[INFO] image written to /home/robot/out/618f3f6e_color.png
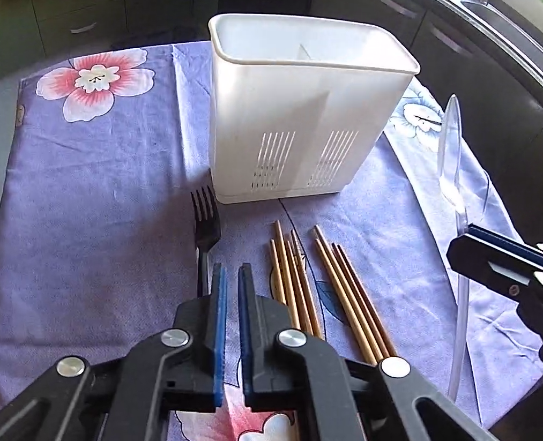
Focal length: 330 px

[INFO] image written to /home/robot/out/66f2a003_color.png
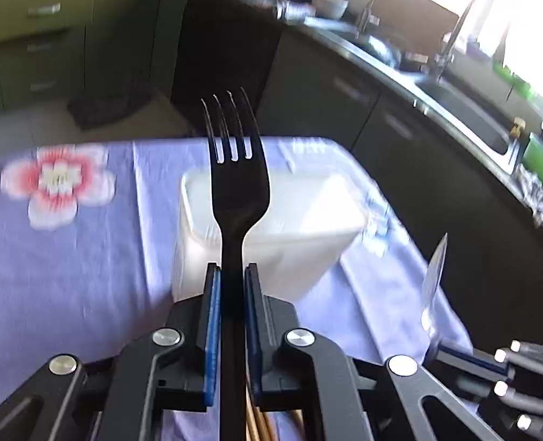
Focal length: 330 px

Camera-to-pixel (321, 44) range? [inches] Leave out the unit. 33.5
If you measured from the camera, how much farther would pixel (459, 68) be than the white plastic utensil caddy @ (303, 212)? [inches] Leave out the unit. 31.4
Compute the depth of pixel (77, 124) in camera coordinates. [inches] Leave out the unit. 56.3
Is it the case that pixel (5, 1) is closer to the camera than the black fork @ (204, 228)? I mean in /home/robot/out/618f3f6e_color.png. no
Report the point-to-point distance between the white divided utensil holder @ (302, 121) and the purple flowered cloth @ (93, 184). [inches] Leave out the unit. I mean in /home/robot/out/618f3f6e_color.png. 8.1
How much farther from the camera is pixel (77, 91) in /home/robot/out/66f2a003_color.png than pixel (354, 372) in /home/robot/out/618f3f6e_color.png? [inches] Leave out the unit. 53.2
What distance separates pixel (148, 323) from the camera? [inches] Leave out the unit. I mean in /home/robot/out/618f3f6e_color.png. 9.1
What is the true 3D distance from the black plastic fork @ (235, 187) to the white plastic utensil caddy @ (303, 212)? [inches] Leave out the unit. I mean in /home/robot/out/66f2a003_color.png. 4.7
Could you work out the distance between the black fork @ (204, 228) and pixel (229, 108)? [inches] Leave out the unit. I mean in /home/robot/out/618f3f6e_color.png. 4.6
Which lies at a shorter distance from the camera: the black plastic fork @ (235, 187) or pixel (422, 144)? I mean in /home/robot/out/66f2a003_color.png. black plastic fork @ (235, 187)
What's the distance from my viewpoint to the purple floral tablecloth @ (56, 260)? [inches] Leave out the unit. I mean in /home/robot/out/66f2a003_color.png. 11.8
